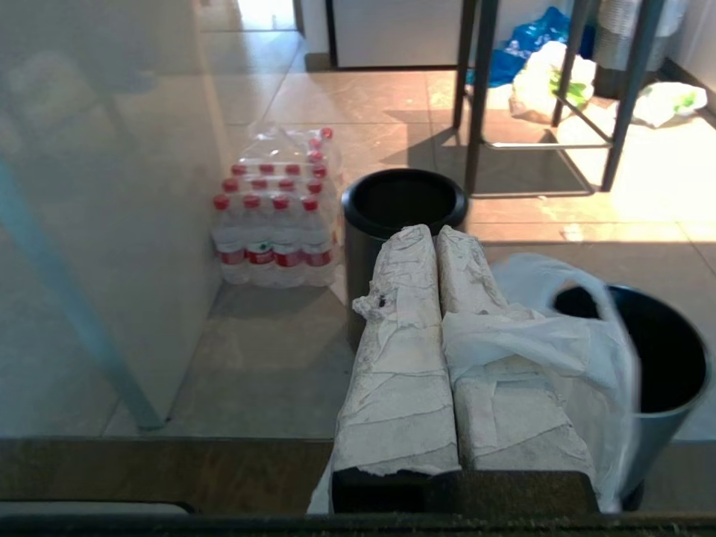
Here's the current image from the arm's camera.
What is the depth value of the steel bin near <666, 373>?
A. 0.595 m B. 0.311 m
A.
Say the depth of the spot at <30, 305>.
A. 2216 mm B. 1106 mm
B.
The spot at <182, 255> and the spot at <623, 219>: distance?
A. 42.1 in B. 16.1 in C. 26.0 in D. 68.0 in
A.
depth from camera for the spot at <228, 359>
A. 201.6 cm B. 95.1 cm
B.
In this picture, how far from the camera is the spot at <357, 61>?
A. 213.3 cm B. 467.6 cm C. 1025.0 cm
A.
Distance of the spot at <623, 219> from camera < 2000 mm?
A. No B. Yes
B.
